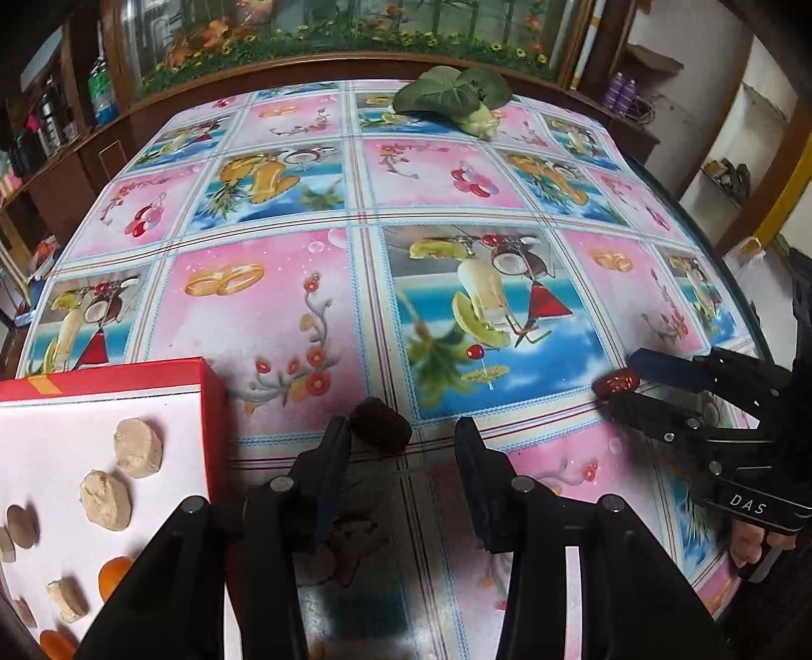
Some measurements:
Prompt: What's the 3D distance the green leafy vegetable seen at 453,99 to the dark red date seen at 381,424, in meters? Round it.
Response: 0.33 meters.

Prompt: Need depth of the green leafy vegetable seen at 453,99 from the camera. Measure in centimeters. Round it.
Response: 26 centimeters.

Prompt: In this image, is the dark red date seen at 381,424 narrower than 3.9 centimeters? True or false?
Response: True.

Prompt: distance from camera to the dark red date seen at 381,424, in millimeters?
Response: 118 millimeters.

